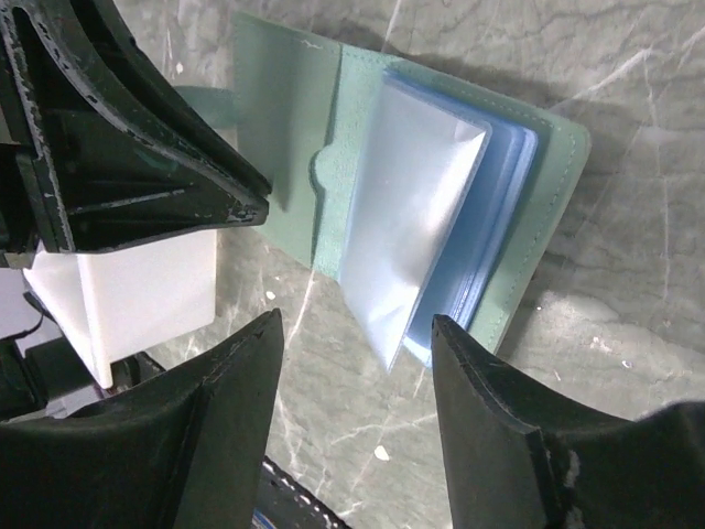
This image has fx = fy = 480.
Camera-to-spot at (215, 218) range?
8.3 in
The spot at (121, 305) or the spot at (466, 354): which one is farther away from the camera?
the spot at (121, 305)
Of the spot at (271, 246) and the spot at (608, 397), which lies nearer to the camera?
the spot at (608, 397)
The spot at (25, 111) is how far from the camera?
5.6 in
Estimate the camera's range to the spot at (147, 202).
7.7 in
